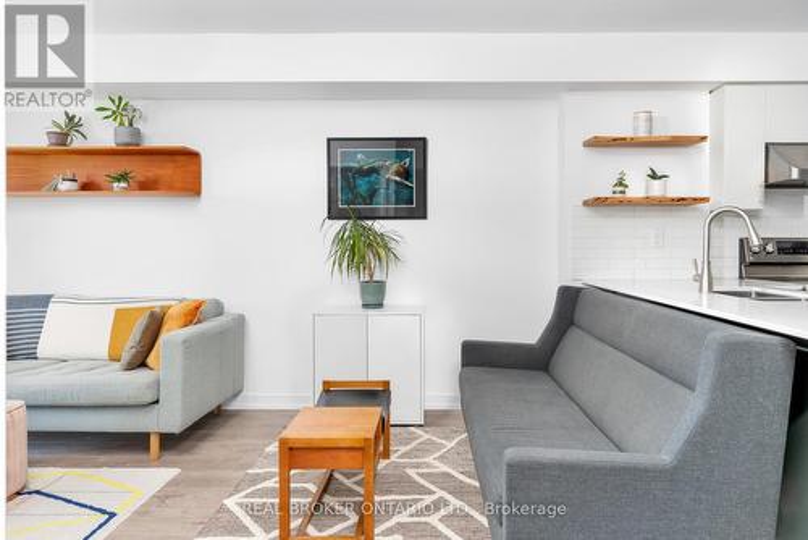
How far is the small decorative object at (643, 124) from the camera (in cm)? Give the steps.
Opposite edges: (643, 110), (643, 136)
True span ≈ 17.5 cm
Span in pixels = 136 − 110 = 26 px
Focal length ≈ 590 px
Distance = focal length × true span / span in pixels = 590 × 17.5 / 26 = 397.1 cm
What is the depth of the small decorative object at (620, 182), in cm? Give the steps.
Opposite edges: (620, 170), (620, 195)
True span ≈ 16.7 cm
Span in pixels = 195 − 170 = 25 px
Distance = focal length × true span / span in pixels = 590 × 16.7 / 25 = 394.1 cm
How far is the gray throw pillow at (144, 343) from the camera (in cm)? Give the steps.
Opposite edges: (156, 308), (127, 370)
True span ≈ 40.6 cm
Span in pixels = √((156 − 127)² + (370 − 308)²) = 68 px
Distance = focal length × true span / span in pixels = 590 × 40.6 / 68 = 352.3 cm
